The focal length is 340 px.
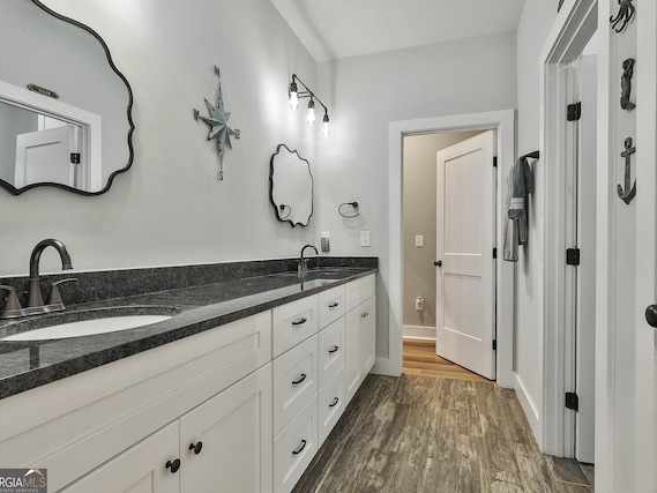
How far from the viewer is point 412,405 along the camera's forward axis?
7.51 ft

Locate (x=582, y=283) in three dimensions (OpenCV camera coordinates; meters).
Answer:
(1.25, 0.18, 1.63)

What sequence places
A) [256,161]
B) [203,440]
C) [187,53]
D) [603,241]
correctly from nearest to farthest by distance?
1. [203,440]
2. [603,241]
3. [187,53]
4. [256,161]

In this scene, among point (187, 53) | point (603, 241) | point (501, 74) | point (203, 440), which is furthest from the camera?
point (501, 74)

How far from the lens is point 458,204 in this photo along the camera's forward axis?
307 centimetres

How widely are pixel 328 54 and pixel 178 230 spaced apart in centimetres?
221

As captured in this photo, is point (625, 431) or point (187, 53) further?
point (187, 53)

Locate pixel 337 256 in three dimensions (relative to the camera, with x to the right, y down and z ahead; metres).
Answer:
(0.08, 0.09, 2.98)

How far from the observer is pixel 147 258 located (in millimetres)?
1428

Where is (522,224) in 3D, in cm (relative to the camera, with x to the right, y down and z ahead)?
(119, -13, 205)

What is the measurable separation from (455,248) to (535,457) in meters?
1.77

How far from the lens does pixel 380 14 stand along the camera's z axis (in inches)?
95.5

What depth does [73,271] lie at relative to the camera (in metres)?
1.16

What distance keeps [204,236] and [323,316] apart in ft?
2.36

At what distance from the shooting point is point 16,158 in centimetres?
101

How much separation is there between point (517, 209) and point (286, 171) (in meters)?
1.56

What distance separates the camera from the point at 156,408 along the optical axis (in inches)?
30.4

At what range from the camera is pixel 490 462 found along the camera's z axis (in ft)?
5.48

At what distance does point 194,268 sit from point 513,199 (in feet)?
6.06

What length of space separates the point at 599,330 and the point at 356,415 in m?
1.50

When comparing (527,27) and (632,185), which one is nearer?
(632,185)

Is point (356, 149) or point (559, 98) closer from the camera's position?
point (559, 98)

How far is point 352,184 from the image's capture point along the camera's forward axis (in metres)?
2.95
